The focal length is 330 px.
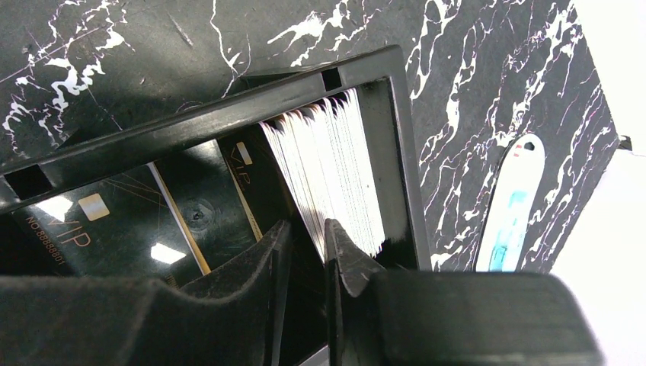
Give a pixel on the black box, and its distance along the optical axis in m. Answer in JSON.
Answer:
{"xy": [385, 99], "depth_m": 0.142}

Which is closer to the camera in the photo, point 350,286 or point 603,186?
point 350,286

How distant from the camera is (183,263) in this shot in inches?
7.00

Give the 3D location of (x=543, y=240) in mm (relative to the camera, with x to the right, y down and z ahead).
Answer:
(275, 68, 409)

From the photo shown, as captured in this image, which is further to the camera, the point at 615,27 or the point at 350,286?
the point at 615,27

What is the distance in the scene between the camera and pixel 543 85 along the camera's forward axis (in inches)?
12.71

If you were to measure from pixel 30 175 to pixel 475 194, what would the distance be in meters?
0.31

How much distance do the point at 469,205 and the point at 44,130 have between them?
0.31 m

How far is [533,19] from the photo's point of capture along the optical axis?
290 millimetres

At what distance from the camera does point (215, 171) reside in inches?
6.88

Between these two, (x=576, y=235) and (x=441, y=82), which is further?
(x=576, y=235)

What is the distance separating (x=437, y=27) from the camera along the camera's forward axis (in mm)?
235

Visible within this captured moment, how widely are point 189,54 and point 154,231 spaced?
0.09 m

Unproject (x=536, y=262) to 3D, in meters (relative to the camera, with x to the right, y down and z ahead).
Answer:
(0.270, 0.097, 0.415)

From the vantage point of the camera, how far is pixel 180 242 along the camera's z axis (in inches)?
6.84

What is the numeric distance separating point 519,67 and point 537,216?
182 mm

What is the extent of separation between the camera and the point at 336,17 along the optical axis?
19.3cm

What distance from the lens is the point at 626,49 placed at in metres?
0.34
